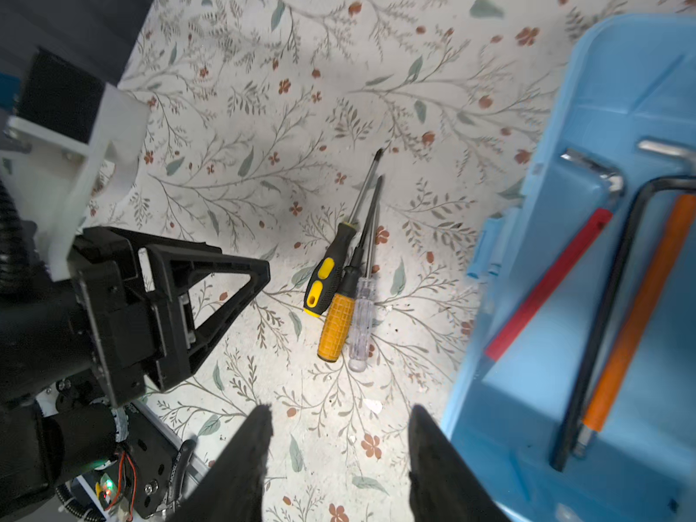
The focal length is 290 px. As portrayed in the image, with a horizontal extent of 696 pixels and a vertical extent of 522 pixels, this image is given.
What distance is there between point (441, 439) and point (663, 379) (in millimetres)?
219

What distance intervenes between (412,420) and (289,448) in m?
0.228

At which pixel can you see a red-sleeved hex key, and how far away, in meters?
(548, 280), 0.218 meters

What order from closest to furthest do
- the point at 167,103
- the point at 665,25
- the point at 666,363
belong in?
the point at 665,25
the point at 666,363
the point at 167,103

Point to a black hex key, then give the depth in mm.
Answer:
(612, 295), 207 mm

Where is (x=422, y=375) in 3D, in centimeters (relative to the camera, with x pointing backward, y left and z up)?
(-24.6, -6.1, -8.8)

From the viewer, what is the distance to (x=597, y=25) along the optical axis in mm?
172

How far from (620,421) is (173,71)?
56.8cm

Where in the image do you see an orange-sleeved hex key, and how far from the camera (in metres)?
[644,294], 0.200 metres

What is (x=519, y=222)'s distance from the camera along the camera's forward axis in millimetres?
171

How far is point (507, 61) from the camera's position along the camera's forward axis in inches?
10.00

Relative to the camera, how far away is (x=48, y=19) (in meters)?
0.372

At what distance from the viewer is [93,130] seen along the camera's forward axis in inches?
5.19

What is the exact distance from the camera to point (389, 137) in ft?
0.917

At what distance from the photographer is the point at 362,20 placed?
30.4 centimetres

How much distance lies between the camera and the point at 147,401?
33.4cm

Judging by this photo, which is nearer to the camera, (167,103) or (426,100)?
(426,100)

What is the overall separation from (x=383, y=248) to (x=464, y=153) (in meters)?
0.104

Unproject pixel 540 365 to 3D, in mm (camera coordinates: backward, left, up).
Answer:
(-219, -140, -71)

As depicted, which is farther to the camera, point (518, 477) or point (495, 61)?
point (495, 61)
